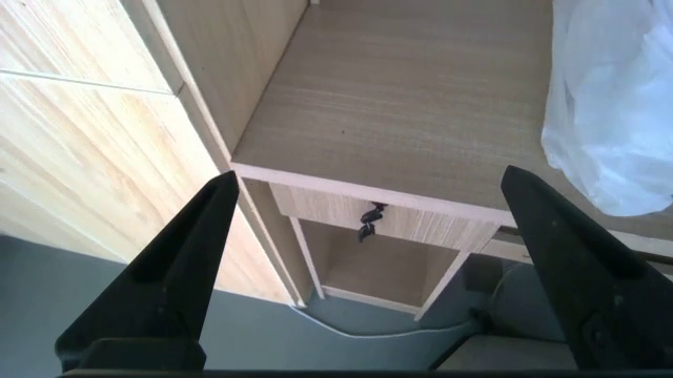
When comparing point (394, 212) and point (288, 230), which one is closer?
point (394, 212)

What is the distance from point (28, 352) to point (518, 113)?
1384 millimetres

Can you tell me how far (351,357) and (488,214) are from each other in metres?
0.736

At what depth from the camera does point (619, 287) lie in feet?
0.247

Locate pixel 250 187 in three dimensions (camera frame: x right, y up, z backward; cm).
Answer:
(-11.5, 1.2, -46.5)

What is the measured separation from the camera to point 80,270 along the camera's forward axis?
44.74 inches

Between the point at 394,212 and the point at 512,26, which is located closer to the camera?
the point at 394,212

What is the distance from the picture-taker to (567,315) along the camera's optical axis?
0.298ft

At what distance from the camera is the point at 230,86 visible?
1.223 ft

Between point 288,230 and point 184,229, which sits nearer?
point 184,229

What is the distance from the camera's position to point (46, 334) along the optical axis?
1029mm

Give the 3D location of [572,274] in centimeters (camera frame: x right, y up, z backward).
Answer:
(6.2, -2.0, -8.9)

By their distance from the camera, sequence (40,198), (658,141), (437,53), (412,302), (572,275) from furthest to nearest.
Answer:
(412,302)
(40,198)
(437,53)
(658,141)
(572,275)

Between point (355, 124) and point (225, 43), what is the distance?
0.171 meters

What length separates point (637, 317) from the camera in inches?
2.77

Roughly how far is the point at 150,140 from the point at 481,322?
964mm

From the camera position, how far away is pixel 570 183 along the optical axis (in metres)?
0.371

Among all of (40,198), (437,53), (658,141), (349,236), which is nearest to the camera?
(658,141)

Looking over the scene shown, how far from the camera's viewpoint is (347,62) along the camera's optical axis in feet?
1.585

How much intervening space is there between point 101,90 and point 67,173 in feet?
0.832

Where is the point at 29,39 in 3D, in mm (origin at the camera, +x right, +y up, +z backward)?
(-249, 128, -277)

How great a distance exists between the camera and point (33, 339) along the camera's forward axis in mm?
1018

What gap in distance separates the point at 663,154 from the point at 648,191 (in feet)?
0.114
